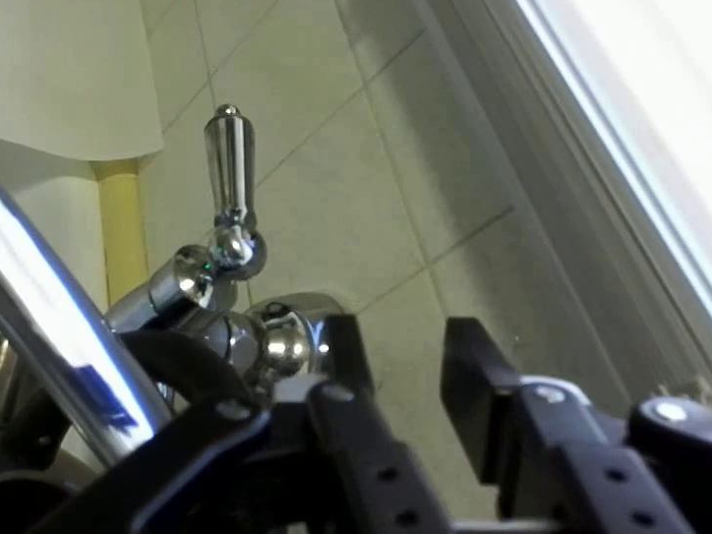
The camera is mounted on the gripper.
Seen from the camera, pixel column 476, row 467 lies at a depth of 15 centimeters.
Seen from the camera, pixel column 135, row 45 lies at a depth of 54 centimeters.
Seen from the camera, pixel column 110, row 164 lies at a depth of 51 centimeters.
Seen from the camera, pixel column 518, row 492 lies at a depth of 13 centimeters.
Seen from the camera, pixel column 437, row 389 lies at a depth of 29 centimeters.
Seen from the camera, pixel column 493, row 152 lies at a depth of 27 centimeters.
